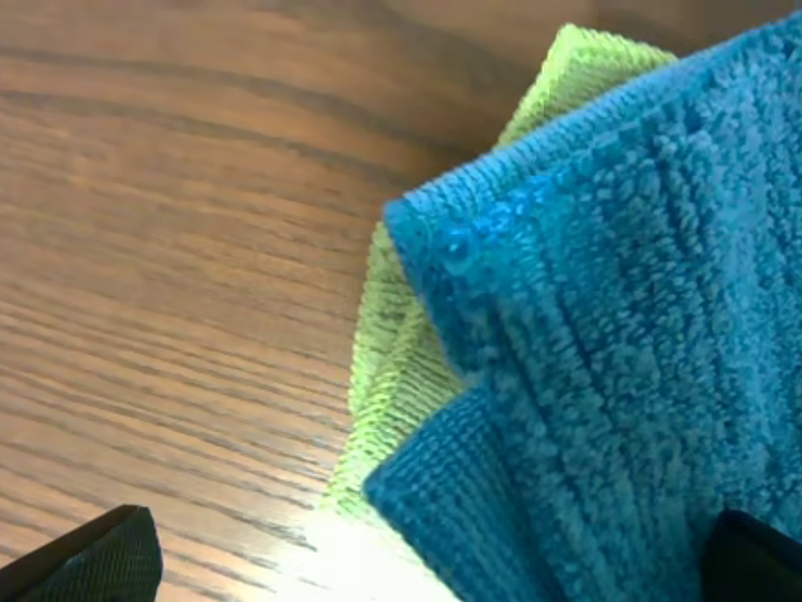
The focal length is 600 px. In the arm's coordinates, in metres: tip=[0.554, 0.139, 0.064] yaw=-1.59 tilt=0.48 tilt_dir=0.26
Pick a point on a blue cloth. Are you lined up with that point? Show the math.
Blue cloth: pixel (713, 313)
Going straight down, the gripper lands at: (455, 455)
Error right in the image ≈ 0.045 m
Error up in the image ≈ 0.038 m
Image right, in the arm's axes = (cos(yaw), sin(yaw)) = (cos(-1.59), sin(-1.59)) = (-0.019, -1.000)
Image up, in the arm's axes = (-sin(yaw), cos(yaw)) = (1.000, -0.019)
Move = error right × image right + error up × image up = 0.045 × (-0.019, -1.000) + 0.038 × (1.000, -0.019) = (0.037, -0.046) m
New position = tip + move = (0.554, 0.139) + (0.037, -0.046) = (0.591, 0.093) m
Distance to move = √(0.037² + (-0.046)²) = 0.059 m
Lined up (within 0.02 m)? 0.059 ≥ 0.02, so no
